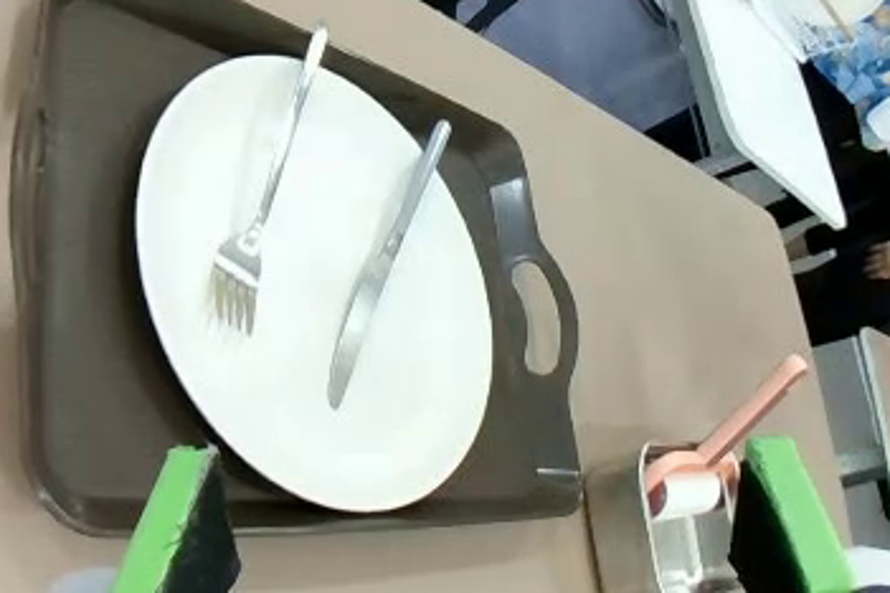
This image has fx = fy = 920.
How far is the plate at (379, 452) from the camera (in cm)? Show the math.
Actual span ≈ 25.2 cm
Opposite edges: (206, 71), (419, 497)
Span in the image = √((419 − 206)² + (497 − 71)²) = 476 px
Depth = focal length × actual span / span in the image = 920 × 25.2 / 476 = 48.7 cm
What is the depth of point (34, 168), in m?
0.377
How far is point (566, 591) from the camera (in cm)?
58.8
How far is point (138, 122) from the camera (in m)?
0.441
